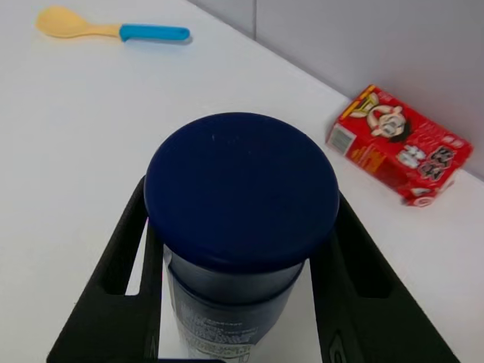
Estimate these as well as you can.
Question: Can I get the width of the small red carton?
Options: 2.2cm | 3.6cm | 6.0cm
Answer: 6.0cm

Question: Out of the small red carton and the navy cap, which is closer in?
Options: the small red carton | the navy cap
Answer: the navy cap

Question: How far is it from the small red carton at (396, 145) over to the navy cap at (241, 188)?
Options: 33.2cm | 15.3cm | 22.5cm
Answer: 22.5cm

